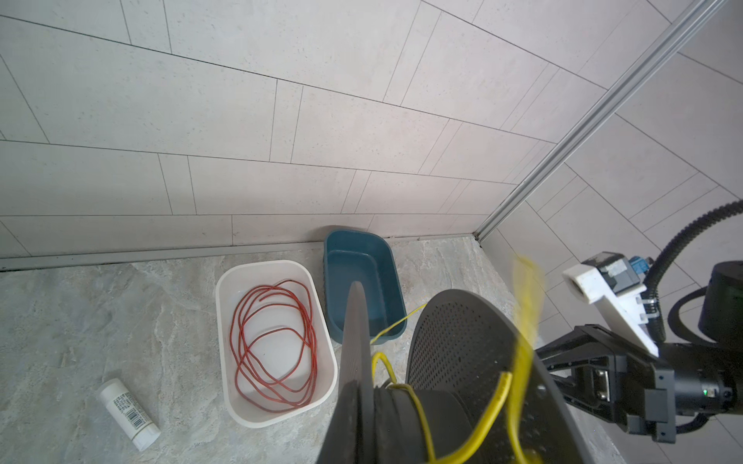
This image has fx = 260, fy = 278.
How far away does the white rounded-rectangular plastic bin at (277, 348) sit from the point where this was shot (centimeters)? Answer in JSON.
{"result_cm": 46.1}
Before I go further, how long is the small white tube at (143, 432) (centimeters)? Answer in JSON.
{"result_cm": 9.9}
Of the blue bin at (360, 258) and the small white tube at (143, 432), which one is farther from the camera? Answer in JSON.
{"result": "blue bin"}
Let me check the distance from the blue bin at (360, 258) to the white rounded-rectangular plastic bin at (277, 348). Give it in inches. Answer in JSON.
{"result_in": 10.9}
